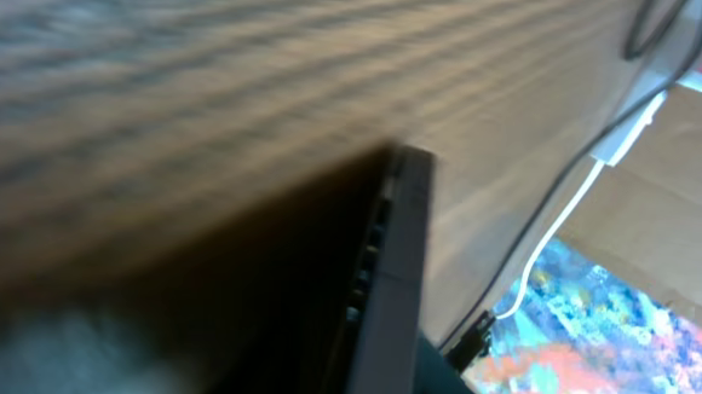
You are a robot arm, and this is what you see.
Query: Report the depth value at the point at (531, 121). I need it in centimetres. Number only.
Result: 17.9
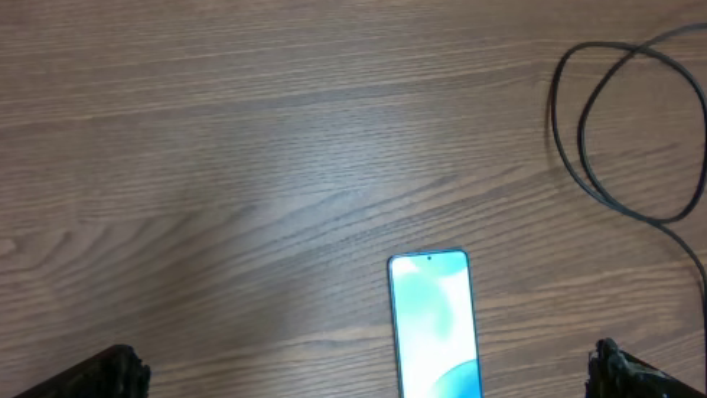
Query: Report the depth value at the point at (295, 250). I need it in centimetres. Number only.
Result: 41.2
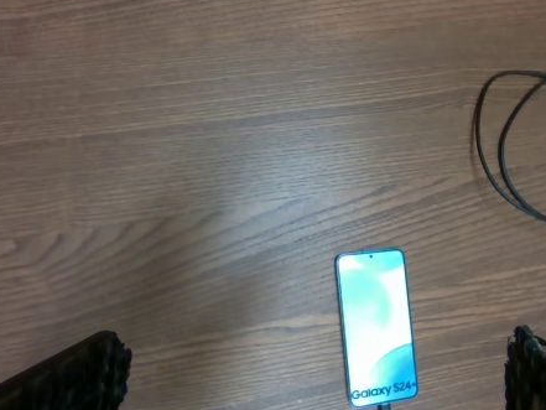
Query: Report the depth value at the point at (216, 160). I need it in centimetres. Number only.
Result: 42.0
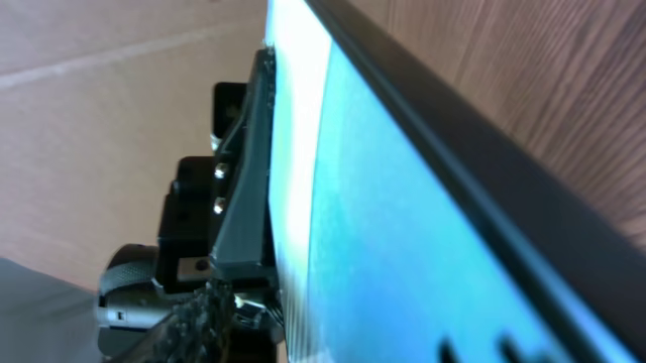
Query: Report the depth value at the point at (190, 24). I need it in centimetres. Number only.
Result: 39.4
